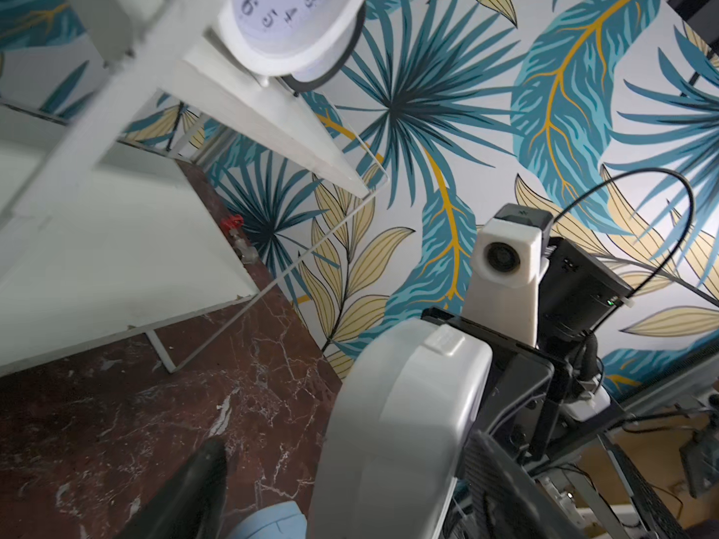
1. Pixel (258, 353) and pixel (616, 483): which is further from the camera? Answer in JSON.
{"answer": "pixel (616, 483)"}
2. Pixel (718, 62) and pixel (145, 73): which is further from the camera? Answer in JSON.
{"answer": "pixel (718, 62)"}
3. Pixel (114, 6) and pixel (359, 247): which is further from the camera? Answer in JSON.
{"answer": "pixel (359, 247)"}
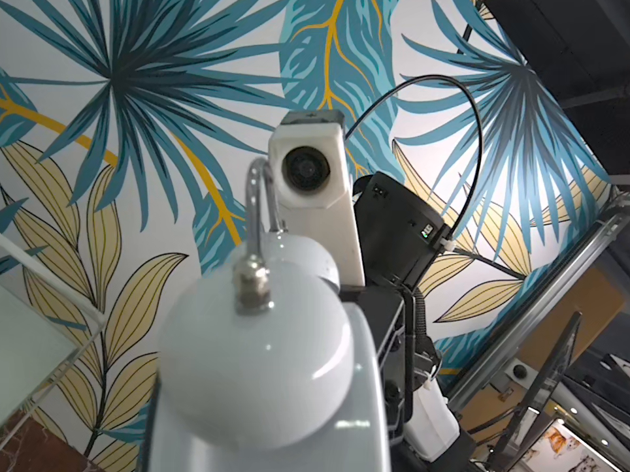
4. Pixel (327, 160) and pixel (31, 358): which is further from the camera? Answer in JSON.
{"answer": "pixel (31, 358)"}
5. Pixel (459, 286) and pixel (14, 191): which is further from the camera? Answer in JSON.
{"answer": "pixel (459, 286)"}
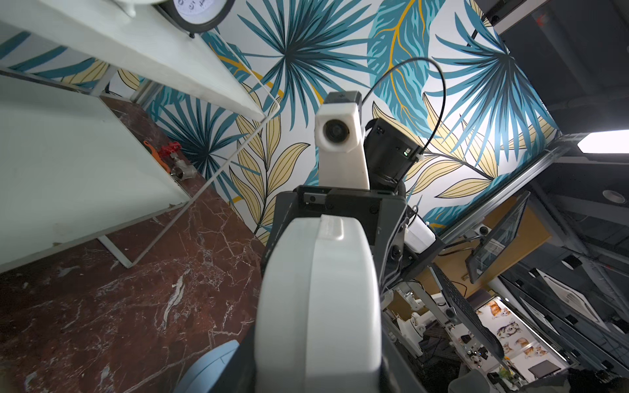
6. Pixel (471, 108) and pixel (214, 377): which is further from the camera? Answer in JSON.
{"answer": "pixel (471, 108)"}
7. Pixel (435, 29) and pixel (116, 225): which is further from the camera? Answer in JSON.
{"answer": "pixel (435, 29)"}
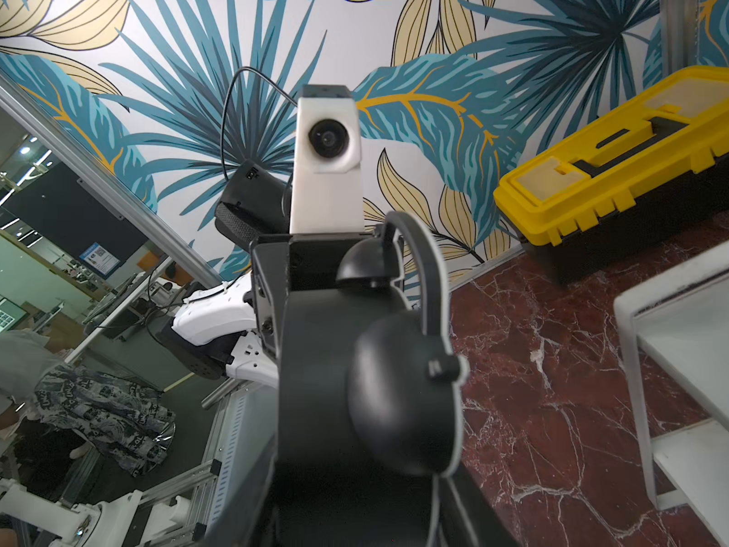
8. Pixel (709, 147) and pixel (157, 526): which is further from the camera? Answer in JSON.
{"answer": "pixel (157, 526)"}
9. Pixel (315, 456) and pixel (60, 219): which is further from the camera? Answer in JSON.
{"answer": "pixel (60, 219)"}
